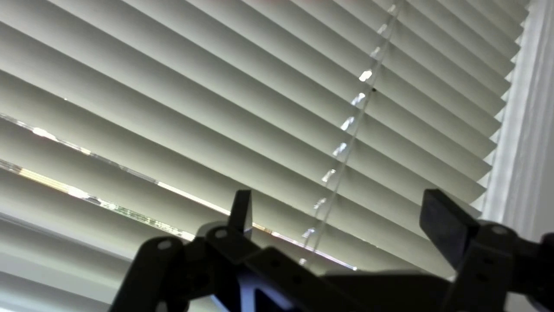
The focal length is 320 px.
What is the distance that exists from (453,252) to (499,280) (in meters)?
0.05

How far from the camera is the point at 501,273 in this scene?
0.284ft

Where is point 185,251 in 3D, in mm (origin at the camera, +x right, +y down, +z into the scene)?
(-32, 32, 110)

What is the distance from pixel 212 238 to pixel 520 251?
0.354 feet

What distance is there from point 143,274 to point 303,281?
0.154ft

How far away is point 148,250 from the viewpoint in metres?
0.10

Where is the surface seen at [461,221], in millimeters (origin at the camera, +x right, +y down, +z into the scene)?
(72, 25, 126)

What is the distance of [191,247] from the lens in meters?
0.12

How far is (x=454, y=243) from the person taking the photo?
0.13 metres

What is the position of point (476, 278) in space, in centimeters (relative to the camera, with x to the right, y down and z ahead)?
(5.2, 3.2, 8.4)

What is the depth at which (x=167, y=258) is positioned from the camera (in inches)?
3.92

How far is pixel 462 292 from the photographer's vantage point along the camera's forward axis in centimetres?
7.7

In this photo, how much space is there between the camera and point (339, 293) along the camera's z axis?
0.08 m

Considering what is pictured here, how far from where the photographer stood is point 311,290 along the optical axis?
0.262ft

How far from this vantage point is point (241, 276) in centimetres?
9.4
